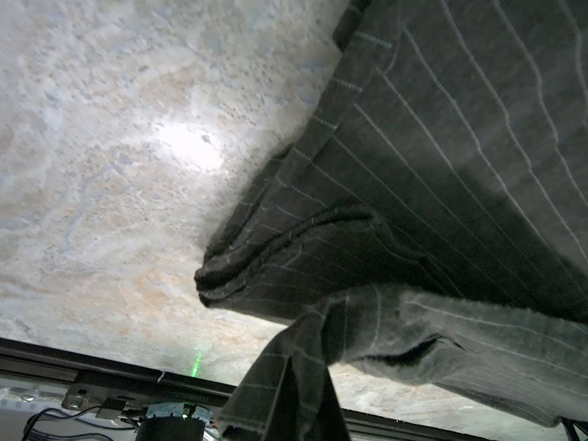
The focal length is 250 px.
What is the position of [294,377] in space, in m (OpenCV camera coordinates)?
(0.000, 0.048, 0.079)

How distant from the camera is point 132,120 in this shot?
9.8 centimetres

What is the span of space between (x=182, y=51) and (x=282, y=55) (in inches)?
1.32

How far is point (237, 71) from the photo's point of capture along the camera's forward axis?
0.292 ft

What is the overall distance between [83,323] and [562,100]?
28.0 centimetres

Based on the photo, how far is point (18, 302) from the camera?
16.0 centimetres

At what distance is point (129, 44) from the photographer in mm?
84

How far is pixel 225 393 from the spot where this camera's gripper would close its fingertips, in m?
0.215

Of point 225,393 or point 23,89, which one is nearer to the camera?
point 23,89

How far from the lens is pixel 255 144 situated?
0.344 feet

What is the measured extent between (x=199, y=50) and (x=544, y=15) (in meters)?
0.105

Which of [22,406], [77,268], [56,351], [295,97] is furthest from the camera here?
[22,406]

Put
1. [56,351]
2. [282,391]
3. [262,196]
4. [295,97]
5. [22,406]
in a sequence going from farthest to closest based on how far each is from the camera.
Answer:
[22,406], [56,351], [262,196], [295,97], [282,391]

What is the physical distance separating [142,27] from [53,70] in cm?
3.5

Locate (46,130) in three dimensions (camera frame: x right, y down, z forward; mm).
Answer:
(-95, -32, 99)

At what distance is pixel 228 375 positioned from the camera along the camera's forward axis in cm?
23.9

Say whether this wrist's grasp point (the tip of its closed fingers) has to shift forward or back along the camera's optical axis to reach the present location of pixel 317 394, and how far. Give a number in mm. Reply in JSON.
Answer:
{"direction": "back", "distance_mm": 22}

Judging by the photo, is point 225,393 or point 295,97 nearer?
point 295,97

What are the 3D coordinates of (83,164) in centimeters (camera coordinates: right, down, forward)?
(-8.9, -2.2, 10.8)

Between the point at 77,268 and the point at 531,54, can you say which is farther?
the point at 77,268

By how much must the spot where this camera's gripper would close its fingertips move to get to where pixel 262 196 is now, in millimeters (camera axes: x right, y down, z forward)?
(-17, -63, 23)

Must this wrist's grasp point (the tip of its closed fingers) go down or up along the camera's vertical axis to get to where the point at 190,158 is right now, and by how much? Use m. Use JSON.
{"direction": "up", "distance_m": 0.078}

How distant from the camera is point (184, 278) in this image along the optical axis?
153 millimetres

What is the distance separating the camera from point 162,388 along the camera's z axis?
240 mm

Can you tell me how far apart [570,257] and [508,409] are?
11.50 inches

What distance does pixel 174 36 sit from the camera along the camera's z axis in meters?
0.083

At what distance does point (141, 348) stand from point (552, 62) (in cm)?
27.9
